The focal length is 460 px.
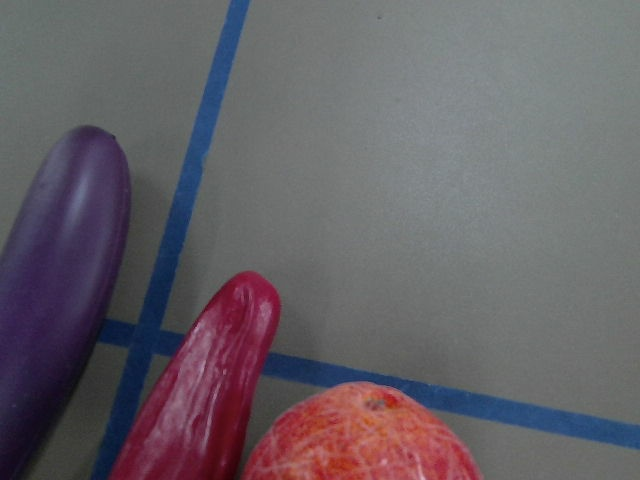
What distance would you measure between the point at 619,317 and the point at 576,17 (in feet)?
0.54

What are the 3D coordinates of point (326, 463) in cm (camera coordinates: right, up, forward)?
(0.2, -6.1, 12.6)

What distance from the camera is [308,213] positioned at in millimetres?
214

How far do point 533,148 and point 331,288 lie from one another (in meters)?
0.12

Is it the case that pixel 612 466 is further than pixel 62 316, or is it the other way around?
pixel 612 466

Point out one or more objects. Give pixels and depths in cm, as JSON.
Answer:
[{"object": "ball", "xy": [365, 434], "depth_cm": 13.0}, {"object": "chili", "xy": [200, 390], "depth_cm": 16.4}]

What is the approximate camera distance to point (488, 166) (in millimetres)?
226

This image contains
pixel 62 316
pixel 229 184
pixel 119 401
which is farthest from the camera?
pixel 229 184

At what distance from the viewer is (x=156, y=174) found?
213 mm

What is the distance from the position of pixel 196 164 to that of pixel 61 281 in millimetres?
79

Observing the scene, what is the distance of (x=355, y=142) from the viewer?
225 mm

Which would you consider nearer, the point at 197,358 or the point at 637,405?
the point at 197,358

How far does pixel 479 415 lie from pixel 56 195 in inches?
7.57

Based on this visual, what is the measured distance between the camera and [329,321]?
0.662 ft

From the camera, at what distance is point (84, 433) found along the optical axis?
184 millimetres

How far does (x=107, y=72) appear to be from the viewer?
225 mm

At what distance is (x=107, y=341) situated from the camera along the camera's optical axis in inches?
7.59

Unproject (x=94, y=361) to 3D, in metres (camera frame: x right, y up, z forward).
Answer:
(-0.093, -0.051, 0.191)
